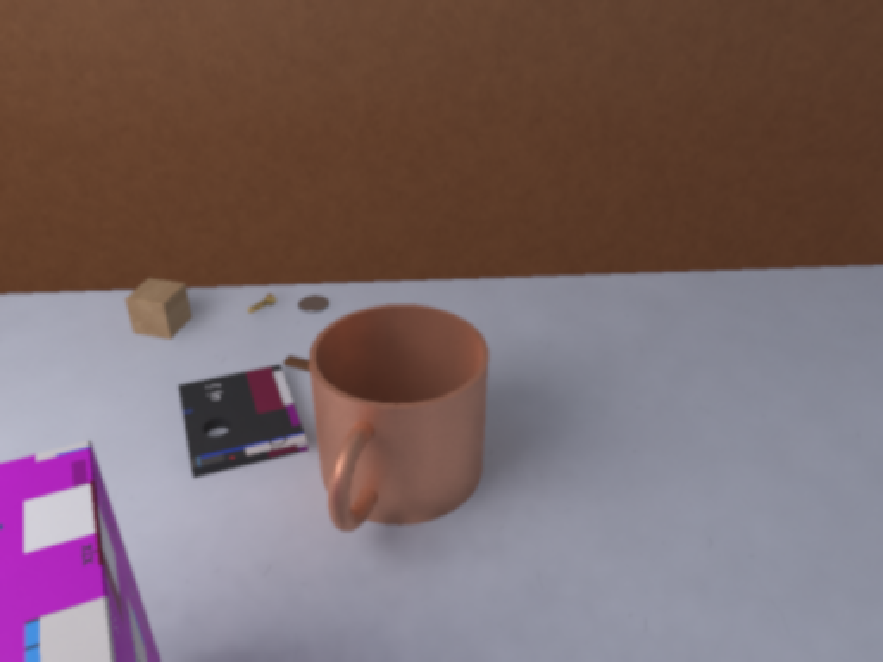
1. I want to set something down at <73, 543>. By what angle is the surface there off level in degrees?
0
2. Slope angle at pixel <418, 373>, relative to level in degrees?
90
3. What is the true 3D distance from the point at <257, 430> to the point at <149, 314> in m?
0.14
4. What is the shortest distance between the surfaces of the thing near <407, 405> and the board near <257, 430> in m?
0.01
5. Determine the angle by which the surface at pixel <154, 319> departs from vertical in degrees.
0
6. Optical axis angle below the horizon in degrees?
34
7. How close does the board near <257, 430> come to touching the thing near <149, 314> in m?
0.06
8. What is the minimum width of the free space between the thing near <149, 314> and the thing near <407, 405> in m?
0.16
